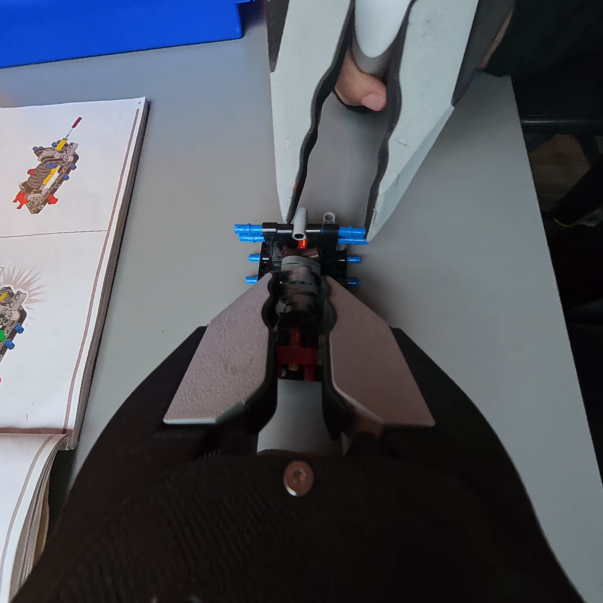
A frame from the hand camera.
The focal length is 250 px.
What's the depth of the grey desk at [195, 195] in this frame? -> around 0.192 metres
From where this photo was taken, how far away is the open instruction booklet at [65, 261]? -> around 0.176 metres
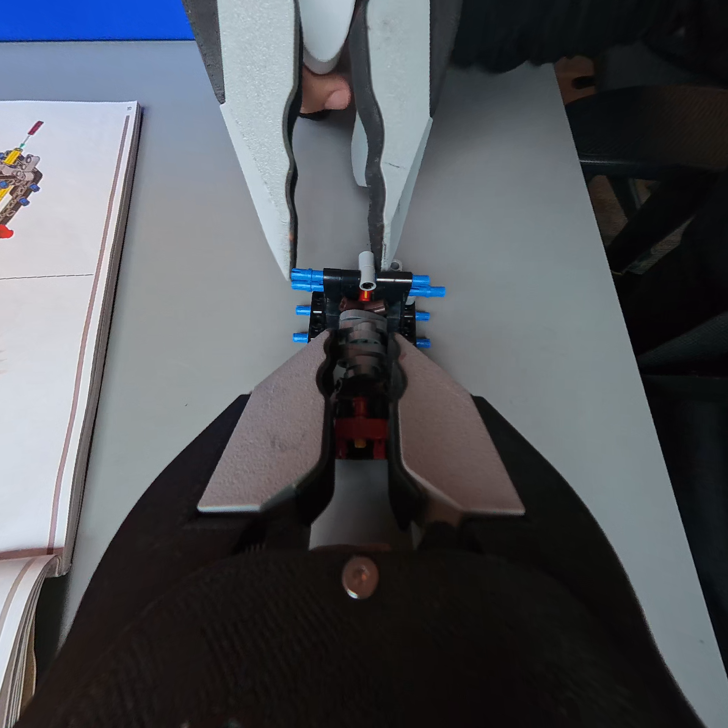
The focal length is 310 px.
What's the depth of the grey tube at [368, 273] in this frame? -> around 0.133 metres
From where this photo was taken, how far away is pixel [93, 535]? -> around 0.131 metres
